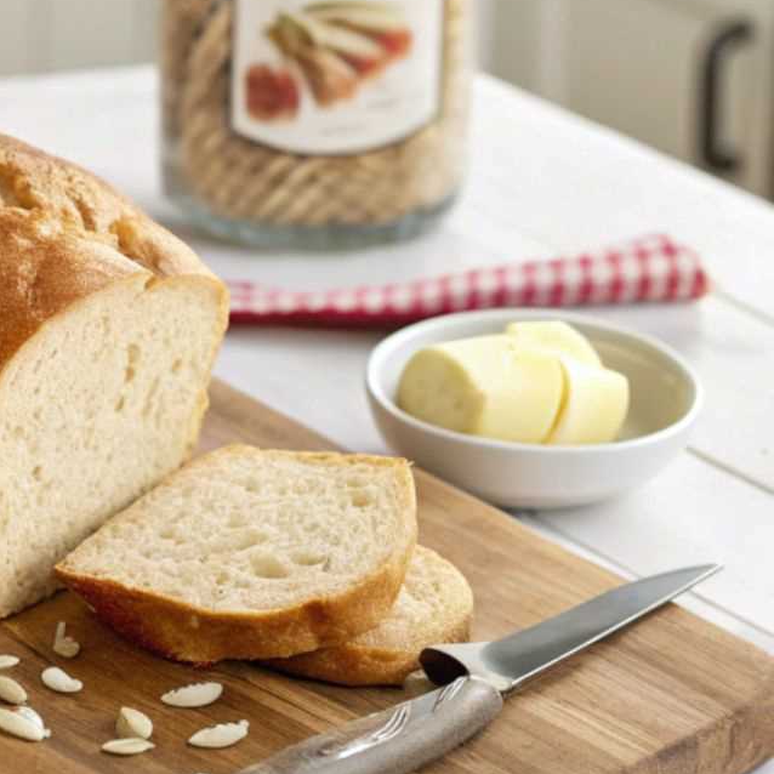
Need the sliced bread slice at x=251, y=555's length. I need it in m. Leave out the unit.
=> 0.11
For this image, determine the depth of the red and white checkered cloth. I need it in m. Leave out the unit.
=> 1.36
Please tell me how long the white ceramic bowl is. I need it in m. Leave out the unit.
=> 0.11
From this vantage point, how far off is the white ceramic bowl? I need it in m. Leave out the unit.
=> 1.20
